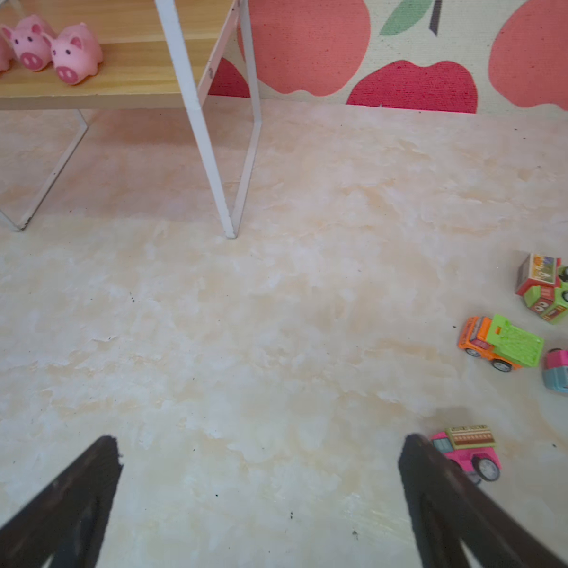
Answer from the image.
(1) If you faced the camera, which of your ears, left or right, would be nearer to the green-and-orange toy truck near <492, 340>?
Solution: Left.
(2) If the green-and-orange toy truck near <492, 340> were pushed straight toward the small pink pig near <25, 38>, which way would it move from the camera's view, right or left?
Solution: Left.
